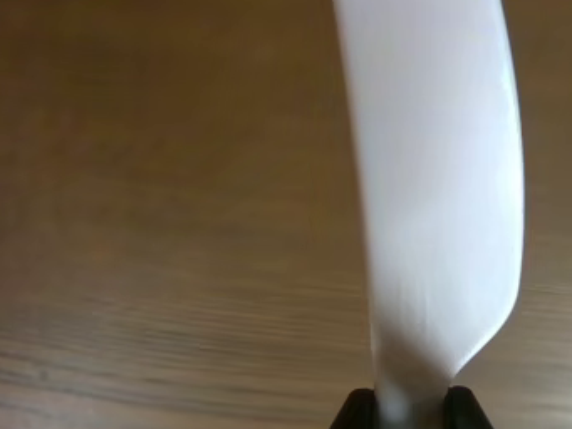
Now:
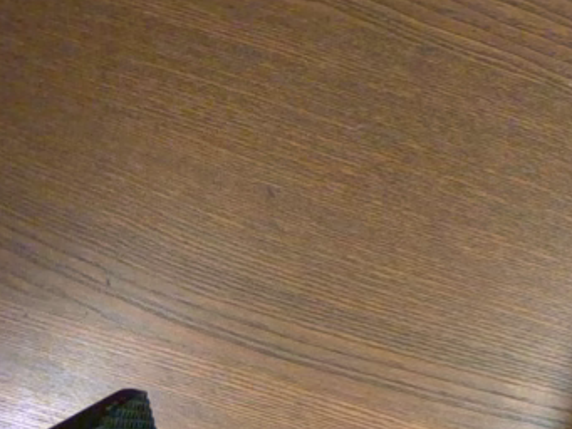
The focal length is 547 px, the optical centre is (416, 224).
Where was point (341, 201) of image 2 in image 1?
[311, 225]
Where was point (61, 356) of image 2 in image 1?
out of view
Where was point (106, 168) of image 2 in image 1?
[7, 239]
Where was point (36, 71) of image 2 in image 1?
out of view
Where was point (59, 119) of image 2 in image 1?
out of view
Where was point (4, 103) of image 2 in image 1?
out of view
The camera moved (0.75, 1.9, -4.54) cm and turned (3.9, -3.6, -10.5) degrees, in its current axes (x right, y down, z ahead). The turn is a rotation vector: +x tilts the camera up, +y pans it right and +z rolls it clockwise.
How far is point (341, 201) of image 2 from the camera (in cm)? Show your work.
In image 1: (311, 225)
Lens distortion: small
Corrected for the turn = (311, 225) rotated by (-3.9, 3.6, 10.5) degrees = (344, 246)
Parallax in y = 246 - 201 = 45 px
Pixels from centre = 246 - 224 = 22 px
Depth = (focal length * move down - pixels from centre * move ahead) / parallax = (547 * 1.9 - 22 * (-4.54)) / 45 = (1039.3 - (-99.88)) / 45 = 1139.18 / 45 = 25.3 cm
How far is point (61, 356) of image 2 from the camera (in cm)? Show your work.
In image 1: out of view, so can't triangulate
Depth: about 26.8 cm
